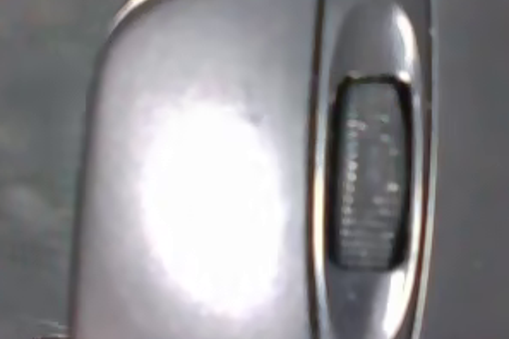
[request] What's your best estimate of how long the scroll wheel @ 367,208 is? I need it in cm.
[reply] 1.8 centimetres
